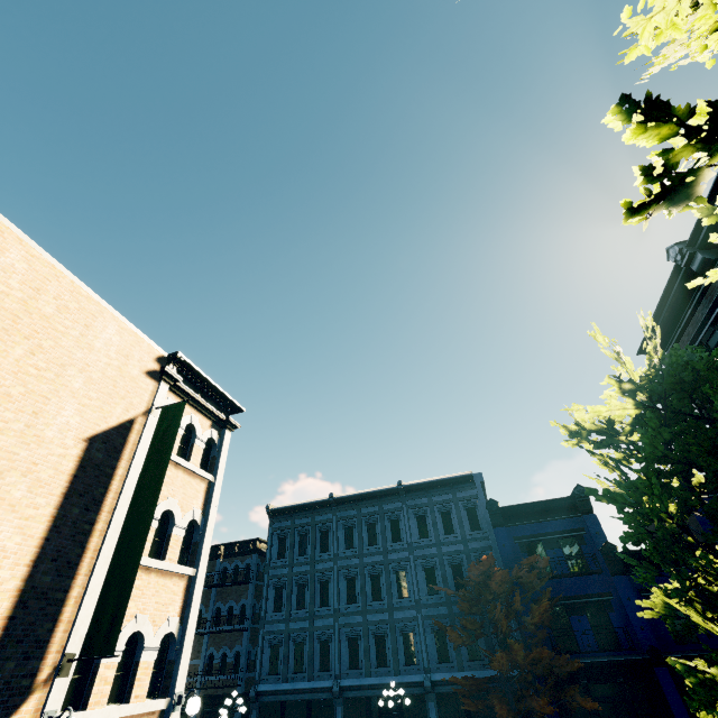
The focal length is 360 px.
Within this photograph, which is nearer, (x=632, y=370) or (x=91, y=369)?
(x=91, y=369)

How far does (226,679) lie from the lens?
73.3 feet

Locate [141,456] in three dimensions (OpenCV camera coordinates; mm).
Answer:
(-5267, 2355, 8711)

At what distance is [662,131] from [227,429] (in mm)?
12463

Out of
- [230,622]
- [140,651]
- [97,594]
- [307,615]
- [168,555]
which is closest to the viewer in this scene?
[97,594]

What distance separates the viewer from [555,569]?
19.3 metres

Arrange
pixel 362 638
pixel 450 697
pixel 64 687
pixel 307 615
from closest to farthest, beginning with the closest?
pixel 64 687 < pixel 450 697 < pixel 362 638 < pixel 307 615

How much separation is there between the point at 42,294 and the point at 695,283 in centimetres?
1064

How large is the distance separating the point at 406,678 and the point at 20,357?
73.3 feet

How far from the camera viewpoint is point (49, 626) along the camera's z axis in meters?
6.18

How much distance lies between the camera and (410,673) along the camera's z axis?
19016mm

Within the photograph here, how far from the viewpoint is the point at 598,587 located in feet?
60.1

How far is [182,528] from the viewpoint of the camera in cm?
950

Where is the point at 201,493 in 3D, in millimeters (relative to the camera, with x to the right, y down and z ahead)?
(-4620, 3930, 10523)

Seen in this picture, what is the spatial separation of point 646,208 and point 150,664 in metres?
11.4

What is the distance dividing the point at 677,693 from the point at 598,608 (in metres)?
3.56

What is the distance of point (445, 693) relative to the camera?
18.1m

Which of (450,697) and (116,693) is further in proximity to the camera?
(450,697)

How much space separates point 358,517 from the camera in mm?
24516

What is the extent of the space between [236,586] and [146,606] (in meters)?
20.8

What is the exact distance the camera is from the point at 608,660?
16375mm

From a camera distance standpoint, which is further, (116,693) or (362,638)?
(362,638)

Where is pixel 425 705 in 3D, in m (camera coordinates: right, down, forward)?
(3.36, 17.40, 18.05)
